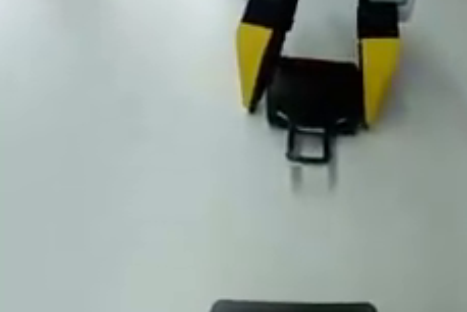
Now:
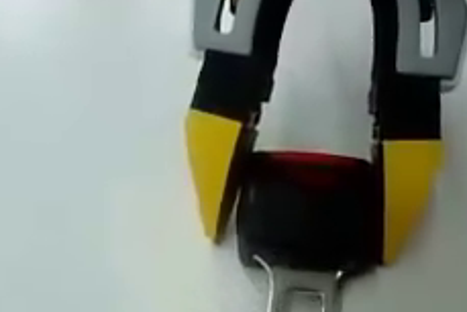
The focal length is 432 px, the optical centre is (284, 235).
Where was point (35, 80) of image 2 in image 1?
[26, 99]
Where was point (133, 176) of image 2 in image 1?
[127, 182]
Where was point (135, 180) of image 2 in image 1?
[129, 186]
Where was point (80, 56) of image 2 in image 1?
[68, 76]
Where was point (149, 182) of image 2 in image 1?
[143, 187]
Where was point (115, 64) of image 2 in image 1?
[103, 82]
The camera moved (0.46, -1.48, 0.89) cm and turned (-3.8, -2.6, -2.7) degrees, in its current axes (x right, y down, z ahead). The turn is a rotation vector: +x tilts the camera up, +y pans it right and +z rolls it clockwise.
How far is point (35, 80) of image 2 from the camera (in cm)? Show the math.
In image 1: (26, 99)
Lens distortion: too large to triangulate
Estimated depth ≈ 24.9 cm
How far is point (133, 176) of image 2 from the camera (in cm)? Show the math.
In image 1: (127, 182)
Lens distortion: too large to triangulate
Estimated depth ≈ 19.1 cm
